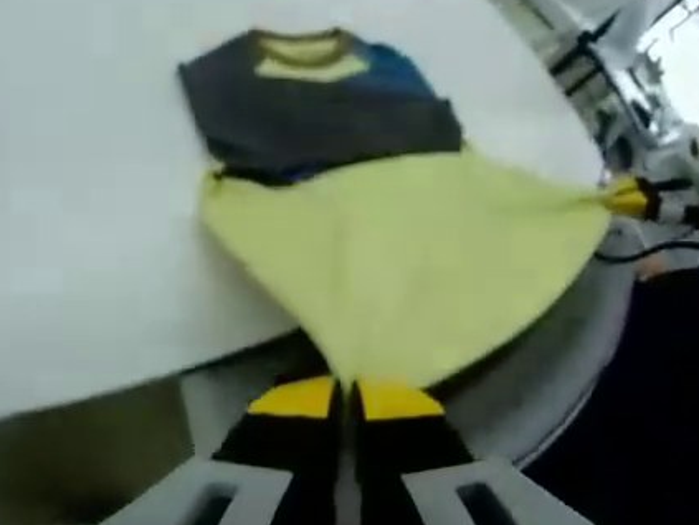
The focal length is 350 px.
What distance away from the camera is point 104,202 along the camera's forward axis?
0.786 feet

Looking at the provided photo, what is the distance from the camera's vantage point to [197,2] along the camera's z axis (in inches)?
13.42

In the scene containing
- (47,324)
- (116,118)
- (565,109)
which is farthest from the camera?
(565,109)

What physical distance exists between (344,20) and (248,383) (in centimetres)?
49.9

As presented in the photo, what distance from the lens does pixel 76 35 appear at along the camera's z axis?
0.841ft

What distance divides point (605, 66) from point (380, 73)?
2.290 feet

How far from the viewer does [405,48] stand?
18.54 inches

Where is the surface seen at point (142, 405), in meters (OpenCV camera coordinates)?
(-0.154, 0.112, 0.217)

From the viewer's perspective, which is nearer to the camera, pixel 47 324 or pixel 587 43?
pixel 47 324

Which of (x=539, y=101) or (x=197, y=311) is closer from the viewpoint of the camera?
(x=197, y=311)

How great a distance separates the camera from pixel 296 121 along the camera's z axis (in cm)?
33.8

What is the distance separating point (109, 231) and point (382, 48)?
0.417 metres

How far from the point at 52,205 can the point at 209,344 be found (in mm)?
183

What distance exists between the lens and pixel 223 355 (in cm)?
25.0

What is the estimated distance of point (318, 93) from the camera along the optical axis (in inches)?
14.26

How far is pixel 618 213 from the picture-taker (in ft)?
0.953

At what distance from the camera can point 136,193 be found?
0.254 metres

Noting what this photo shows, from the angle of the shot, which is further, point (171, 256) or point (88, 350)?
point (171, 256)

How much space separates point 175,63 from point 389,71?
0.275m

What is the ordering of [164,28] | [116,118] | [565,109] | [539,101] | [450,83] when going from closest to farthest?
[116,118]
[164,28]
[450,83]
[539,101]
[565,109]

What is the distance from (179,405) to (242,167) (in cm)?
20.7

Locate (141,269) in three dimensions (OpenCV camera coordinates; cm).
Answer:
(-16.2, 0.9, 24.1)

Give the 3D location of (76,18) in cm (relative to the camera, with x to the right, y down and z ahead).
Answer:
(-34.9, -30.0, 25.9)
